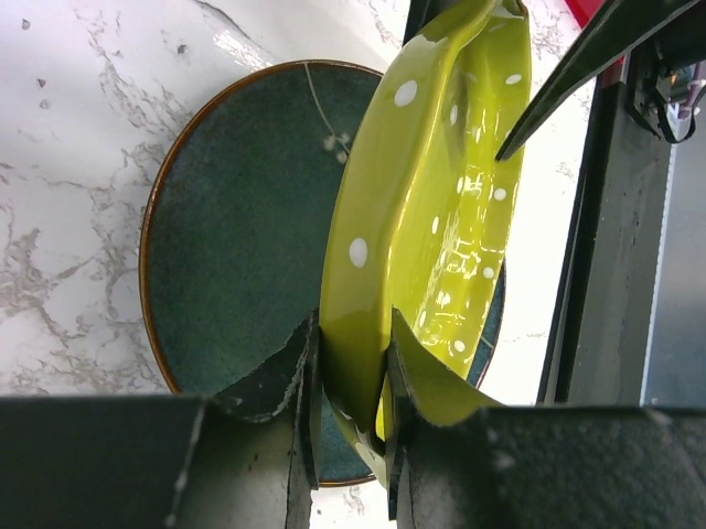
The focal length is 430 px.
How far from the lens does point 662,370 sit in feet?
1.466

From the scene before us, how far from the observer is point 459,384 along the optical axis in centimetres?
8.3

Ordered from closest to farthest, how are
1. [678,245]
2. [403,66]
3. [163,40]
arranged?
1. [403,66]
2. [163,40]
3. [678,245]

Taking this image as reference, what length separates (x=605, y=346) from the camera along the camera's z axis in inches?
15.26

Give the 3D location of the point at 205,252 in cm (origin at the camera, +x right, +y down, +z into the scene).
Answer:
(-6.7, -0.6, 18.7)

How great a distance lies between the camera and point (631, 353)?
16.20 inches

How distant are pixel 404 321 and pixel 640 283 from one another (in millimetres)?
402

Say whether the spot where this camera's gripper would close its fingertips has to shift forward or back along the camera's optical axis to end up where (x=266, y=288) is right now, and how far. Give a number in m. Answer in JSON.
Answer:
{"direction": "forward", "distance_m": 0.060}

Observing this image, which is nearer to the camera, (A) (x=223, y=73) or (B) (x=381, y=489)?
(A) (x=223, y=73)

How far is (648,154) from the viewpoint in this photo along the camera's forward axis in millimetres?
453

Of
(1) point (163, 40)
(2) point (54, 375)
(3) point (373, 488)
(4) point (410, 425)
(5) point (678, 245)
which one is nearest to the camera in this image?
(4) point (410, 425)

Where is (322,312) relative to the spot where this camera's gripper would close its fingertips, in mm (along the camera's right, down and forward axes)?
(-9, -6, -28)

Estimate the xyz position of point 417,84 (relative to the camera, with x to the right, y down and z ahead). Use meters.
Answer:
(0.014, -0.045, 0.107)

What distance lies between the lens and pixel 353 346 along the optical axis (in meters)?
0.116

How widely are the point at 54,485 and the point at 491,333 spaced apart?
264 mm

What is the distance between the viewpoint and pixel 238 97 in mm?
189

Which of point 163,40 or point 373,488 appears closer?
point 163,40

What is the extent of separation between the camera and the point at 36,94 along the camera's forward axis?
0.558ft

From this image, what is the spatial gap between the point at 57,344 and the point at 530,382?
307mm

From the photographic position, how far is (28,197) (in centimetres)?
16.7

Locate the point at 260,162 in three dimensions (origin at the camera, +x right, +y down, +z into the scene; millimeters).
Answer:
(-47, -49, 205)

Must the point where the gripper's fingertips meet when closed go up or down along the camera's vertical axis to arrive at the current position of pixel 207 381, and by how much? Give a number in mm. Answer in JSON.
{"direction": "down", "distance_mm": 30}

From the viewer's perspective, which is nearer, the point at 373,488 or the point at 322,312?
the point at 322,312

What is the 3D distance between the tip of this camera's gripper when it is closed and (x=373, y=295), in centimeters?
4.3

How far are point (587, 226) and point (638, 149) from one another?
0.127m

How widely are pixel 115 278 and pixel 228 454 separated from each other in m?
0.162

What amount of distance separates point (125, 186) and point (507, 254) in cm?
25.5
